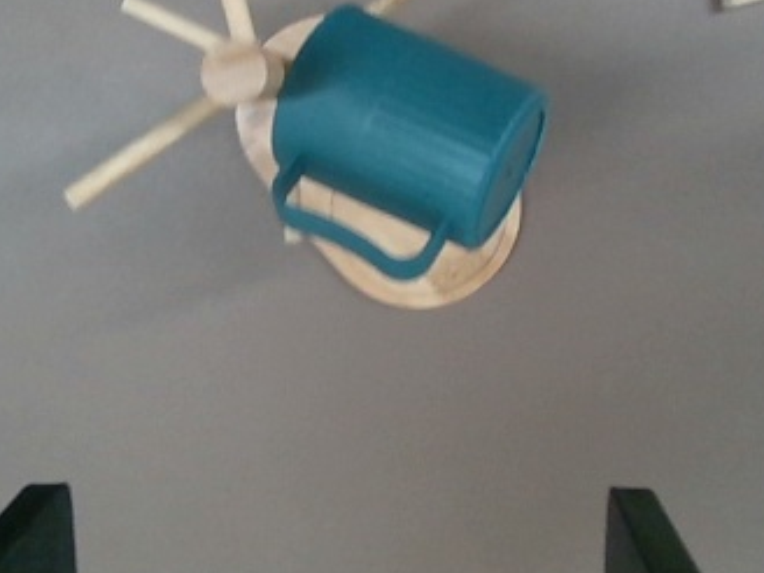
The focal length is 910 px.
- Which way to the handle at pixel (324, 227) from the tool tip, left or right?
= left
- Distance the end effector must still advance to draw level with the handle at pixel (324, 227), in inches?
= 9
